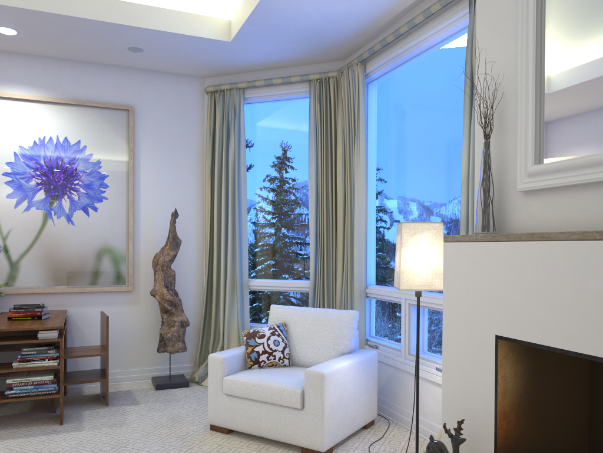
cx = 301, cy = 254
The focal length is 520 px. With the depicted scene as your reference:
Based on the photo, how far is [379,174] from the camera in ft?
11.9

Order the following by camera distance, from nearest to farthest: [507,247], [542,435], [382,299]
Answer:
[507,247], [542,435], [382,299]

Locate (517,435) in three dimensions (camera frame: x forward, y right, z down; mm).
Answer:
(1861, 770, 645)

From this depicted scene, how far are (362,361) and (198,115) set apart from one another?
2536 millimetres

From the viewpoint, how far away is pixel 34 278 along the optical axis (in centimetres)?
389

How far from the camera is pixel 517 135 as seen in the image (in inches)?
71.8

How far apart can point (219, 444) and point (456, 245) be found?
5.66 ft

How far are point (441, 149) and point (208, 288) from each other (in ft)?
7.45

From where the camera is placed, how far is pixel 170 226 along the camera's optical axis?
410 centimetres

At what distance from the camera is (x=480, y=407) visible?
6.20 feet

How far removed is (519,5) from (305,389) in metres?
1.95

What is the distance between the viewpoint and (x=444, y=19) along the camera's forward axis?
9.29 ft

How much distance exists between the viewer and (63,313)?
148 inches

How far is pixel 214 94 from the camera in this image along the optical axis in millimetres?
4278

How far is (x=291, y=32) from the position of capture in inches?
136

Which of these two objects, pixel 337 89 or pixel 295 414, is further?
pixel 337 89

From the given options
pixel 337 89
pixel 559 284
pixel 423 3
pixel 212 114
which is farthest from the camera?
pixel 212 114

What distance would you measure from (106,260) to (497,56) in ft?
10.5

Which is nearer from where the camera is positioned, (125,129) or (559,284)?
(559,284)

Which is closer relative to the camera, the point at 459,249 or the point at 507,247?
the point at 507,247

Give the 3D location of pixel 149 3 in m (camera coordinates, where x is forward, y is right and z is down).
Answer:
(3.51, -1.02, -1.69)

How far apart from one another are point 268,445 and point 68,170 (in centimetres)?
258

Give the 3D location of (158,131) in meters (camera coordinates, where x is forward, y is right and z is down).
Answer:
(4.24, -1.16, -1.00)
